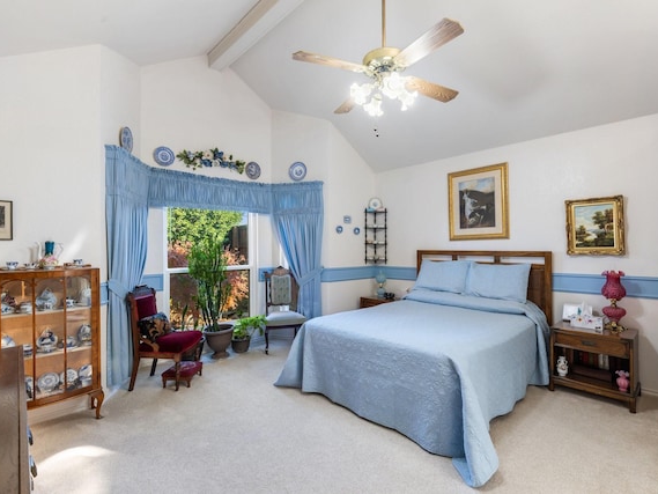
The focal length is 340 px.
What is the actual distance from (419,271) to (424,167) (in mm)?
1475

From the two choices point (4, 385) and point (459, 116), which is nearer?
point (4, 385)

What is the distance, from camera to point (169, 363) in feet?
13.7

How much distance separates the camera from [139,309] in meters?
3.55

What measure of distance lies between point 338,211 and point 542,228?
2.57 meters

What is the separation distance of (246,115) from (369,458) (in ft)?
14.8

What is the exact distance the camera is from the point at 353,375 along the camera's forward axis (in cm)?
280

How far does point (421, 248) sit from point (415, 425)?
9.38 feet

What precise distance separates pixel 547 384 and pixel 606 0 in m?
3.20

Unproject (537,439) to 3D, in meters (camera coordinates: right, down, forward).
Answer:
(1.50, 1.38, 2.40)

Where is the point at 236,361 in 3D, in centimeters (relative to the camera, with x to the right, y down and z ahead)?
(-110, 137, 414)

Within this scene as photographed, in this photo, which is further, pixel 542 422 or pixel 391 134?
pixel 391 134

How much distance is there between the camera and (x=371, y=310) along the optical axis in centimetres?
362

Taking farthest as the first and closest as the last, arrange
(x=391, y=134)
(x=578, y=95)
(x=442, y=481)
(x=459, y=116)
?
(x=391, y=134) > (x=459, y=116) > (x=578, y=95) > (x=442, y=481)

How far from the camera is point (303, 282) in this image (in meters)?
4.86

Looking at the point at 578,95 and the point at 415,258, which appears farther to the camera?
the point at 415,258

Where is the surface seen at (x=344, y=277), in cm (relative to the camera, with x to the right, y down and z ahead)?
(23, 44, 500)

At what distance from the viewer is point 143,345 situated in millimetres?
3459

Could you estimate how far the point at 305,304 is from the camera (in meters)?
4.84

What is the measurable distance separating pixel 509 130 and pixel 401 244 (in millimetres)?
2065

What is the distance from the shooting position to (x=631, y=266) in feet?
10.2

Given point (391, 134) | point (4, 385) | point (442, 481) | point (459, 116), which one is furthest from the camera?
point (391, 134)

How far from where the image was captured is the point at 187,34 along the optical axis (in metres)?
3.58
